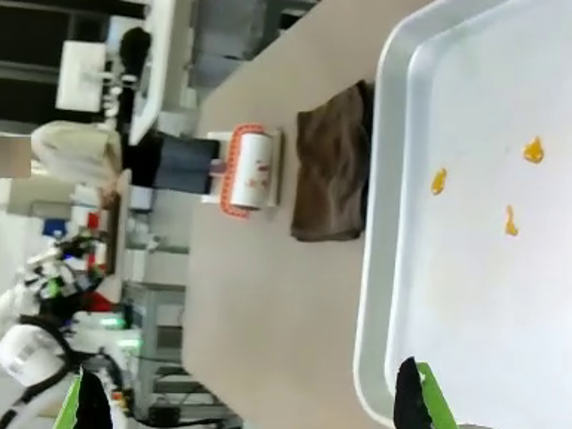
Give me the depth of the spot at pixel [80, 30]. [feet] No need to be exact. Say it as you would aloud.

twenty-one feet

Of the spot at pixel [439, 371] and the spot at pixel [140, 135], which has the smaller depth?

the spot at pixel [439, 371]

How far would I have to move to get from the spot at pixel [80, 30] to the spot at pixel [140, 135] in a straight line (feet)? No need to be exact. Say it as you would aloud.

seventeen feet

Kindly provide the distance between the spot at pixel [198, 410] and the spot at pixel [439, 371]. [feet] No need to be exact. Say it as you would aloud.

seven feet

Tell me the distance between the camera and the spot at pixel [179, 8]. [feet] No need to be exact. Say it as you would aloud.

six feet

The spot at pixel [369, 189] closer than 3 feet to the lens?

yep

Find the distance between the spot at pixel [6, 46] and the camera. [feet] No need to be exact. Say it as you would aloud.

twenty feet

Estimate how far from the lens the spot at pixel [198, 410] is. [feet] No need to be exact. Say it as you would aloud.

eight feet

